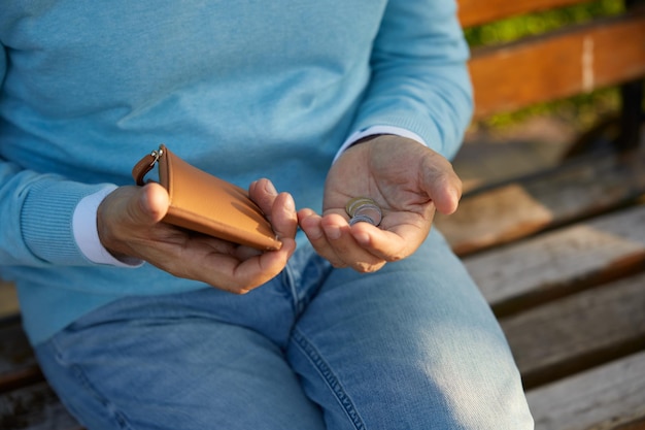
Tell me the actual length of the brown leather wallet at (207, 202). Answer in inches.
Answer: ~4.9 in
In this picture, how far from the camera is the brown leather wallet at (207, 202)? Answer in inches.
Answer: ~36.3 in
